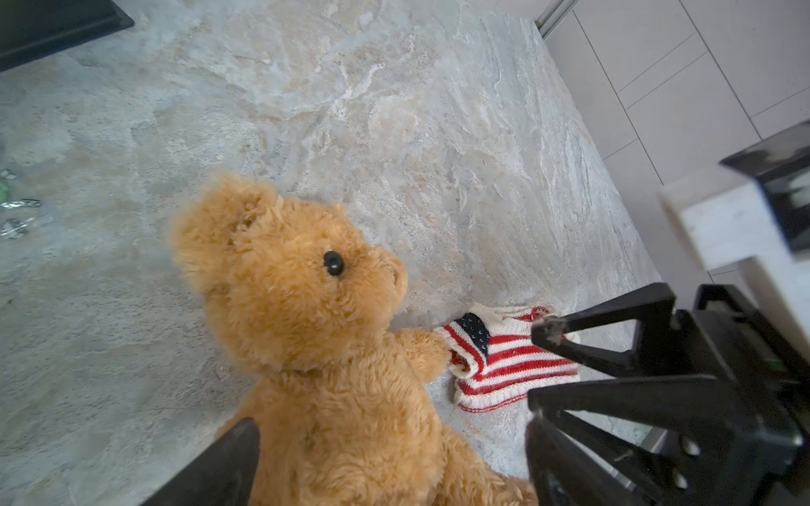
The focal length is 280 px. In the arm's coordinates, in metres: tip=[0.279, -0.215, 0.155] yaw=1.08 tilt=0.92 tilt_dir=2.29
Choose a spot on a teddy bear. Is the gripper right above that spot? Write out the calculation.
Teddy bear: pixel (302, 292)
Where the gripper would land: (338, 418)
Error right in the picture ≈ -0.025 m
Error up in the picture ≈ 0.058 m
Picture right, in the arm's axes = (cos(yaw), sin(yaw)) = (cos(1.08), sin(1.08)) = (0.471, 0.882)
Picture up, in the arm's axes = (-sin(yaw), cos(yaw)) = (-0.882, 0.471)
Move = error right × picture right + error up × picture up = -0.025 × (0.471, 0.882) + 0.058 × (-0.882, 0.471) = (-0.063, 0.005) m
Target = tip + move = (0.279, -0.215) + (-0.063, 0.005) = (0.216, -0.210) m
Distance to move = √((-0.063)² + 0.005²) = 0.063 m
Lined up (within 0.02 m)? 0.063 ≥ 0.02, so no
